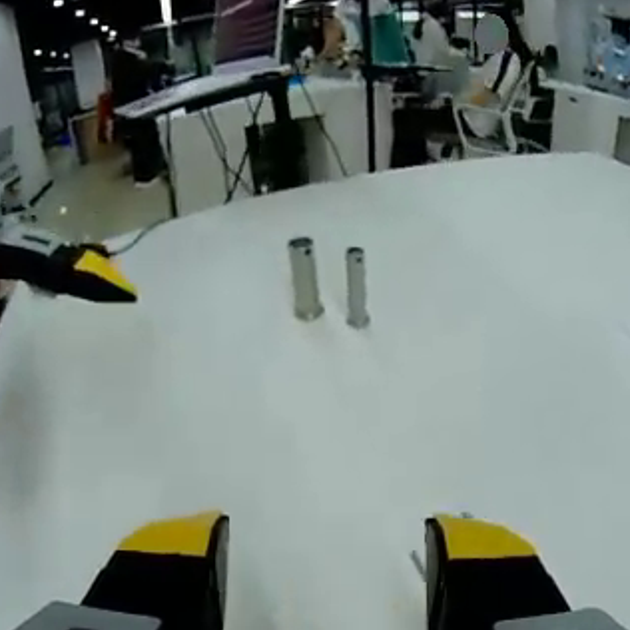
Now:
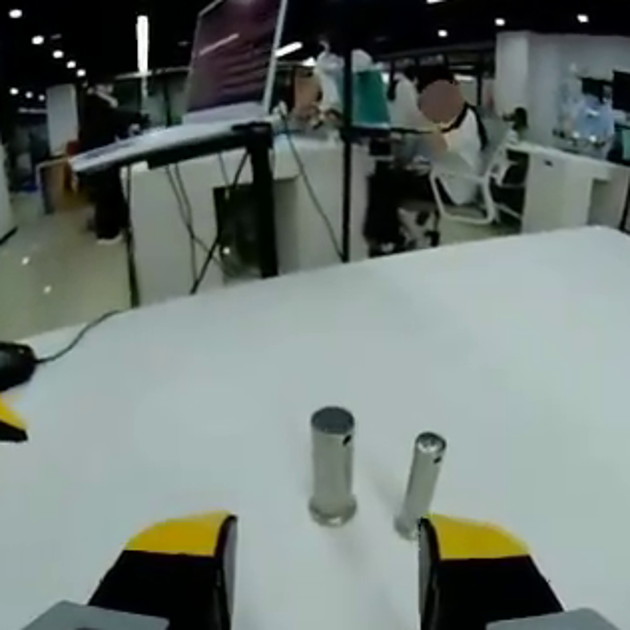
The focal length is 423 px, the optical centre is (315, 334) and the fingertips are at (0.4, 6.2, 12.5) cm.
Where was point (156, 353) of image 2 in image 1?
[201, 249]
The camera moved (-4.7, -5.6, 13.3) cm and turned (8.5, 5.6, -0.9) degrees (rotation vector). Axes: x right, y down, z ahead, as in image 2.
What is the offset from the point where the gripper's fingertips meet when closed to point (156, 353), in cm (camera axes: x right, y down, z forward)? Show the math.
In image 1: (201, 249)
Lens distortion: too large to triangulate
Estimated depth ~ 34.6 cm
Right of the camera ~ -13.7 cm
Down from the camera ~ 1.7 cm
Offset = (right, down, depth) - fingertips = (-13.7, 1.7, 34.6) - (0.4, 6.2, 12.5) = (-14.1, -4.5, 22.1) cm
Between the fingers? no
